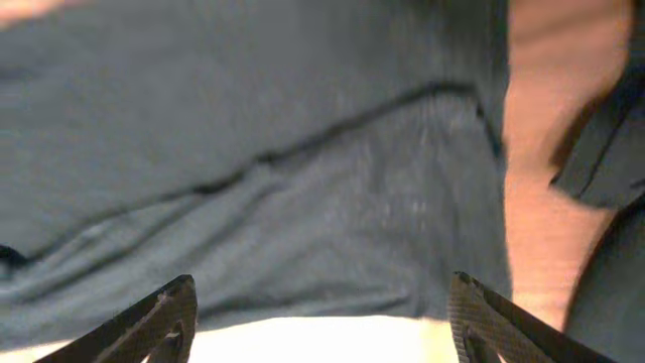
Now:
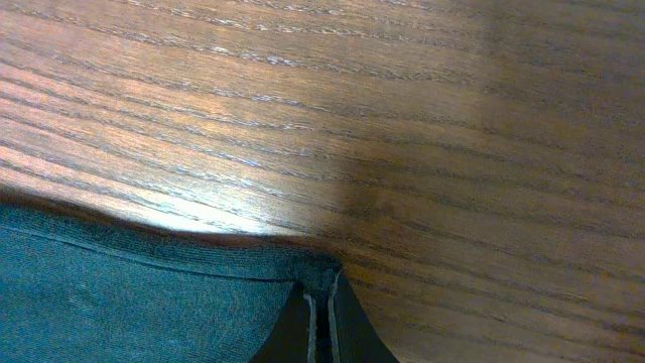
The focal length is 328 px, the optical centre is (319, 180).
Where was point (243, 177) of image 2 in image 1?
out of view
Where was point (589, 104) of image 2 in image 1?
out of view
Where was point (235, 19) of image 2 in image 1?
out of view
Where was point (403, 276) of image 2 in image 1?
out of view
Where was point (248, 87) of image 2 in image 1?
out of view
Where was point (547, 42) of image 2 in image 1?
out of view
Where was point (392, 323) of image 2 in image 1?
out of view
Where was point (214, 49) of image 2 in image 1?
out of view
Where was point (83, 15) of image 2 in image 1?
out of view
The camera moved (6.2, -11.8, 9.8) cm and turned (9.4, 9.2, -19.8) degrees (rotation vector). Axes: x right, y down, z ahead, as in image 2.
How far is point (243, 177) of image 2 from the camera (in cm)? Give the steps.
Match in image 1: out of view, so can't triangulate
Depth by eye ≈ 9.8 cm
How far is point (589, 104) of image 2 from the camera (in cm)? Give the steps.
Match in image 1: out of view, so can't triangulate
Depth by eye ≈ 9.1 cm
